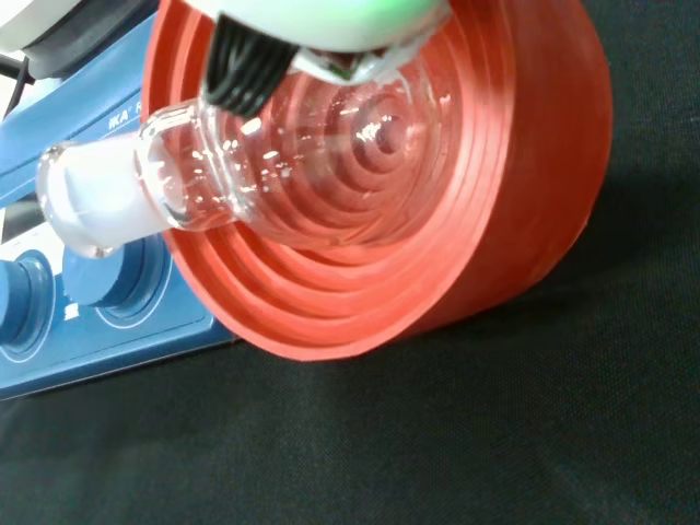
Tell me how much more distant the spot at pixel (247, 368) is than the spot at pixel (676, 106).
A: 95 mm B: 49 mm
B
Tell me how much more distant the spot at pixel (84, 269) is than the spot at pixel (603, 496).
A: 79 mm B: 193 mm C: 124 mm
A
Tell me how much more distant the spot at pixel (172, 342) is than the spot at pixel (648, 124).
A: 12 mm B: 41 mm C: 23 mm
B
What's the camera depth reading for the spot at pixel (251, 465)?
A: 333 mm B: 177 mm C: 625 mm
B
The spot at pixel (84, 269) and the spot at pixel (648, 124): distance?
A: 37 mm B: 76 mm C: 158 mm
C
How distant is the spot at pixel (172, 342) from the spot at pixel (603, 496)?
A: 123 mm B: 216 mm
A
